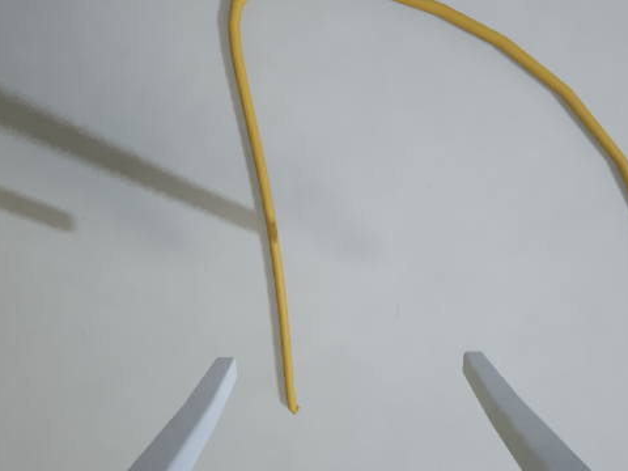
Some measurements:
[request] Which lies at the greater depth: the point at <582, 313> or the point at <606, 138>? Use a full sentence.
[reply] Between the point at <582, 313> and the point at <606, 138>, the greater distance from the camera belongs to the point at <582, 313>.
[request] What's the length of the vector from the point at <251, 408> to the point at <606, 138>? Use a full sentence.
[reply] A straight line from the point at <251, 408> to the point at <606, 138> would be 23.4cm long.
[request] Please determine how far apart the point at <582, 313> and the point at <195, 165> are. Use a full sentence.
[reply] As the crow flies, the point at <582, 313> to the point at <195, 165> is 21.5cm.
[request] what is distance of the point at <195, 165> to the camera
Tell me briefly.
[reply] From the lens, the point at <195, 165> is about 18.8cm away.
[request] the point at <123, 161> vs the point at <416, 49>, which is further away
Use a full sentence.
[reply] Between the point at <123, 161> and the point at <416, 49>, the greater distance from the camera belongs to the point at <123, 161>.
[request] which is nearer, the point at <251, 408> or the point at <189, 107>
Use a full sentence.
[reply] In the depth comparison of the point at <251, 408> and the point at <189, 107>, the closer one is the point at <189, 107>.
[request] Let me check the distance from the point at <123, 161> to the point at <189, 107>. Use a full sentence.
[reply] Measured point to point, the point at <123, 161> and the point at <189, 107> are 4.3cm apart.
